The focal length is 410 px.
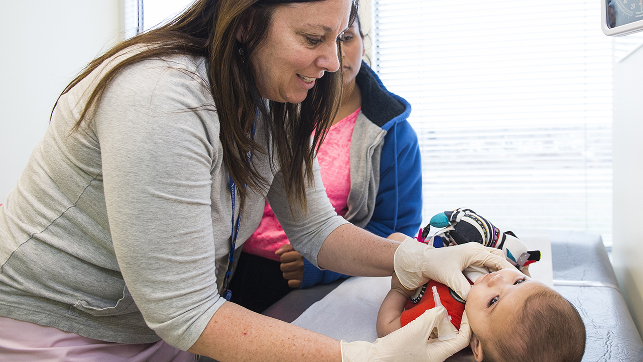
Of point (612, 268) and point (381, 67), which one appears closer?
point (612, 268)

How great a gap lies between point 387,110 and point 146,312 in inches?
50.9

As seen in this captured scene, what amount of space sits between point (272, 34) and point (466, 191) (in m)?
2.23

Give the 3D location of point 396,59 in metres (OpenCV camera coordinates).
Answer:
(0.51, -0.83, 2.80)

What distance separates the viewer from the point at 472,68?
264 centimetres

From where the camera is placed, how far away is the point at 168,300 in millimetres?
703

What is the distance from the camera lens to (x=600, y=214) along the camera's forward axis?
2547 mm

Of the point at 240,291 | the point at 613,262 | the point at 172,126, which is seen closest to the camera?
the point at 172,126

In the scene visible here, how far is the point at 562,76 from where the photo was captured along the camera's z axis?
249 cm

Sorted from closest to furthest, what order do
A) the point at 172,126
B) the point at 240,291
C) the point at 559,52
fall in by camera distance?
the point at 172,126, the point at 240,291, the point at 559,52

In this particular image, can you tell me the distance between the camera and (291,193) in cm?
111

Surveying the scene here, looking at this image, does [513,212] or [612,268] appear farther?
[513,212]

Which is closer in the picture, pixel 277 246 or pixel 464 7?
pixel 277 246

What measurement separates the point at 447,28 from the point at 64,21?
243cm

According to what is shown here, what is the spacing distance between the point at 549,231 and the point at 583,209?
57 centimetres

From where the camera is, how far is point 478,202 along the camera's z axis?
2.72m

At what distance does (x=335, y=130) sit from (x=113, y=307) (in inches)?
47.0

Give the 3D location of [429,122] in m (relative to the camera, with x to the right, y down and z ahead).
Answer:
(0.73, -0.39, 2.77)

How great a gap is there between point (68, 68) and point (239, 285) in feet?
6.54

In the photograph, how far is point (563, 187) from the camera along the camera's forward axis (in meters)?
2.58

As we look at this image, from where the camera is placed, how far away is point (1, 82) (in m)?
2.18

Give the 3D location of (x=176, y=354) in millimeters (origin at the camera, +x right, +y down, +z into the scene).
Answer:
(-368, 441, 1040)

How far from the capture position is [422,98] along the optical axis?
2.77 metres
